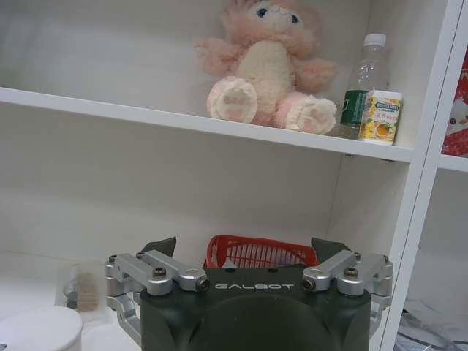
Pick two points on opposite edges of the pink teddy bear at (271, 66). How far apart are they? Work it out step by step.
Actual size ≈ 22.8 cm
Endpoints: (203, 66), (336, 66)
Apparent size = 336 − 203 = 133 px
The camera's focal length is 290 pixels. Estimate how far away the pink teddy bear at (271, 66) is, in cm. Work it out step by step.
Depth = focal length × actual size / apparent size = 290 × 22.8 / 133 = 49.7 cm
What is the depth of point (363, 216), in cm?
48.3
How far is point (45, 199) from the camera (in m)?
0.63
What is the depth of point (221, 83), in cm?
40.7
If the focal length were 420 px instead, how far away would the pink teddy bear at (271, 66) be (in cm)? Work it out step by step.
Depth = focal length × actual size / apparent size = 420 × 22.8 / 133 = 72.0 cm
